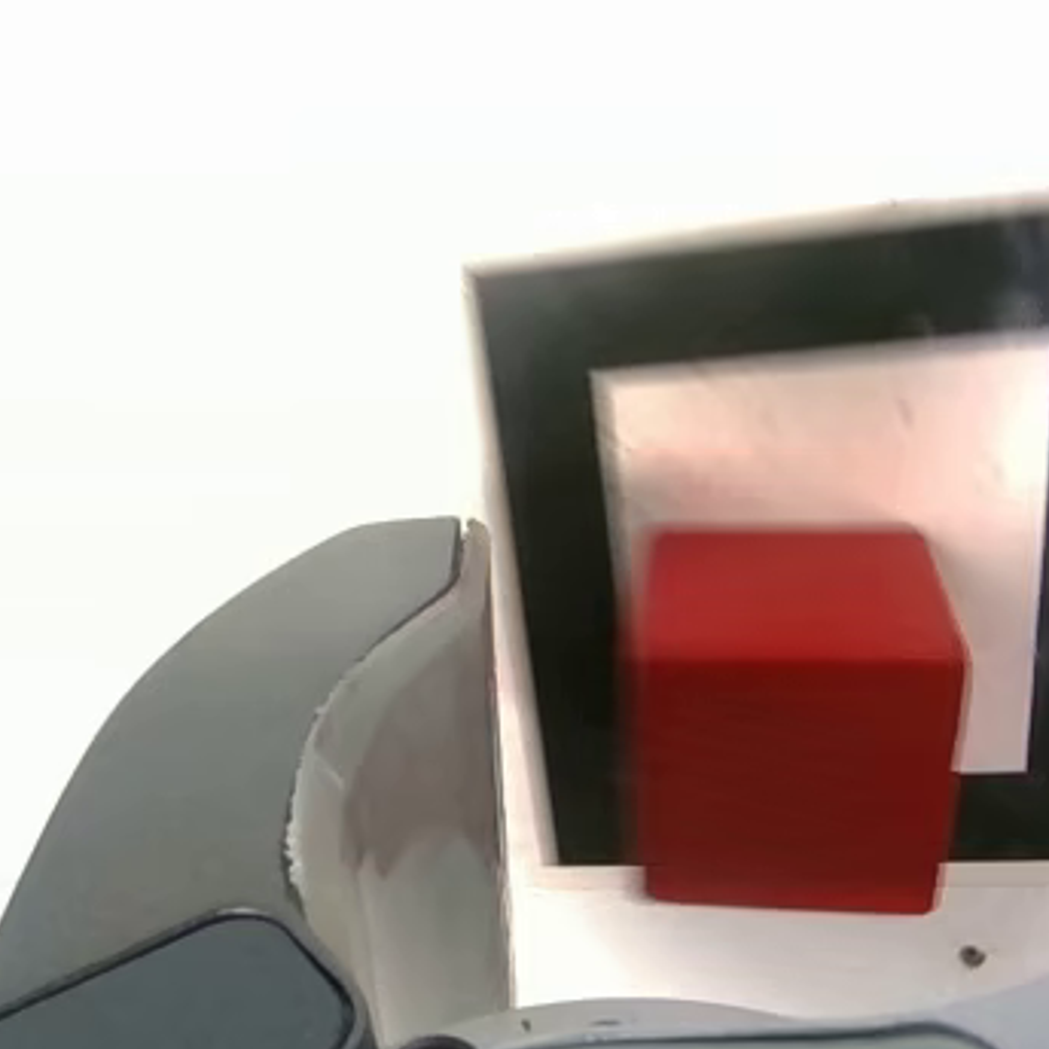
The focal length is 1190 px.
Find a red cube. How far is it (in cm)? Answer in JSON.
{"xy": [800, 657], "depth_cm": 14.5}
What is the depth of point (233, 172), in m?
0.168
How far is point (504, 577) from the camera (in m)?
0.191
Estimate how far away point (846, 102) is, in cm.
15.0
